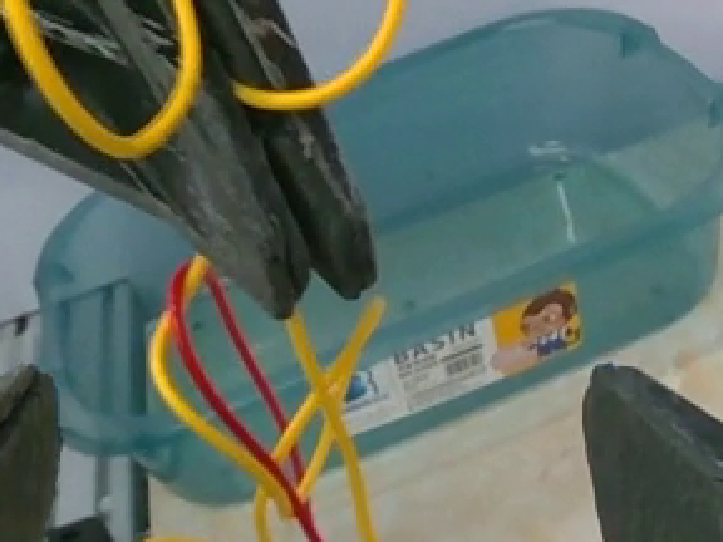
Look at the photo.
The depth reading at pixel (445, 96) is 0.66 m.
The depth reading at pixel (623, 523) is 0.13 m.
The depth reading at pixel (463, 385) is 0.50 m.
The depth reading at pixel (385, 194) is 0.67 m.
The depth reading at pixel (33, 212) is 0.67 m.
